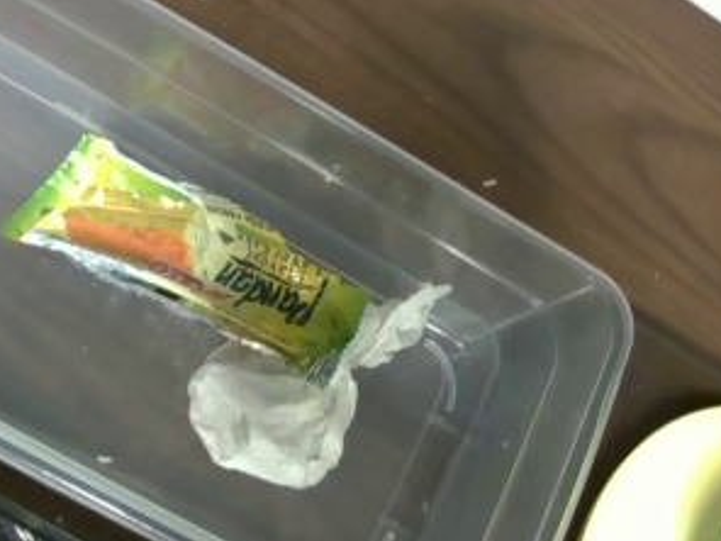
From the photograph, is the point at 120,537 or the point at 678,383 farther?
the point at 678,383

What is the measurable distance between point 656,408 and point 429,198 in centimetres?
17.4

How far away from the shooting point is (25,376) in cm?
30.0

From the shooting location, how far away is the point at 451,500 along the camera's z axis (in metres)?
0.305

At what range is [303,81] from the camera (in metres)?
0.368

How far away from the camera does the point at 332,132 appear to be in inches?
10.15

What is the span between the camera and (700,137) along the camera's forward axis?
41.9 centimetres

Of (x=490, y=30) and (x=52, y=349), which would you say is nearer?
(x=52, y=349)

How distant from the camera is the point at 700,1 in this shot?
0.443m

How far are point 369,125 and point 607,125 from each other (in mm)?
128

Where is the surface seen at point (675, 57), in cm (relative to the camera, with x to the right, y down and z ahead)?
(17.3, -11.7, 43.2)

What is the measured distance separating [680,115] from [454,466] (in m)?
0.232

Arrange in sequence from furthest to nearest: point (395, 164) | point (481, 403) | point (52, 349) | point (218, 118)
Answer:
1. point (481, 403)
2. point (52, 349)
3. point (218, 118)
4. point (395, 164)

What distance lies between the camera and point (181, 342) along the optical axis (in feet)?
1.037

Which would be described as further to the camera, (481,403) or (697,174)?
(697,174)

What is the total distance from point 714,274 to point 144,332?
0.907ft

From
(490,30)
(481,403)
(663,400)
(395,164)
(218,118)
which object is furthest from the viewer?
(490,30)

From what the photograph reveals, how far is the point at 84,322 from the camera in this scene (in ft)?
1.017

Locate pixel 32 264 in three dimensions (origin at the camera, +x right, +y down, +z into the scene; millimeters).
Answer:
(-129, -2, 312)

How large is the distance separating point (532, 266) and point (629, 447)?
135mm

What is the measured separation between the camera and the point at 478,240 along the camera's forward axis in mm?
271

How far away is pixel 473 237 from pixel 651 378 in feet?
0.494

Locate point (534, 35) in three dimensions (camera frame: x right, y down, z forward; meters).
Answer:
(0.091, -0.122, 0.411)
